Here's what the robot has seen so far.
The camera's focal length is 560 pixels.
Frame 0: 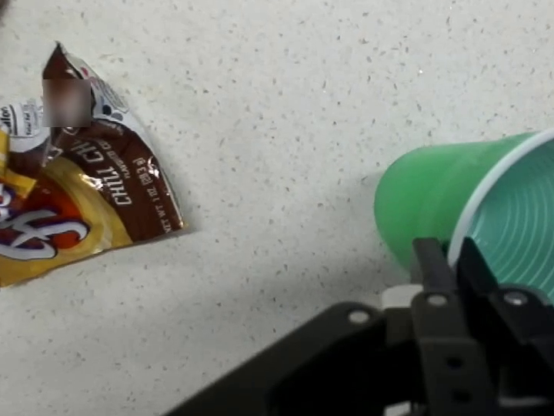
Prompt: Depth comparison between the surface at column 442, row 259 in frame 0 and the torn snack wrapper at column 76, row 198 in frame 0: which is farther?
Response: the torn snack wrapper at column 76, row 198 in frame 0

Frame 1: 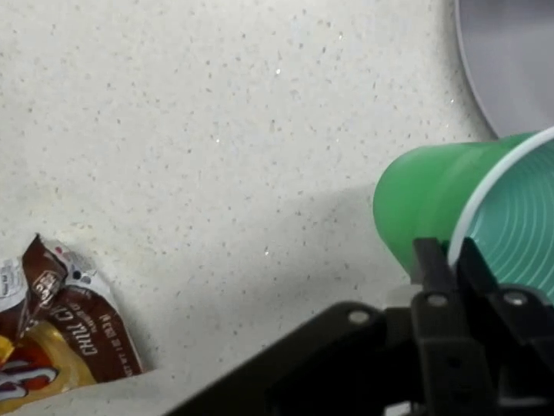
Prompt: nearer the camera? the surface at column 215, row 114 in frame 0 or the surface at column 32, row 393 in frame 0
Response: the surface at column 215, row 114 in frame 0

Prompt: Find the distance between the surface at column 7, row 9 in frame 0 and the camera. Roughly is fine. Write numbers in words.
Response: three hundred twenty-five millimetres

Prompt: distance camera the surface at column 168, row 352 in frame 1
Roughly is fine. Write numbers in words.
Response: three hundred eighty-four millimetres

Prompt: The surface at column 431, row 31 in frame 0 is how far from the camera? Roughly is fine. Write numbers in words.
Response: two hundred eighty-seven millimetres

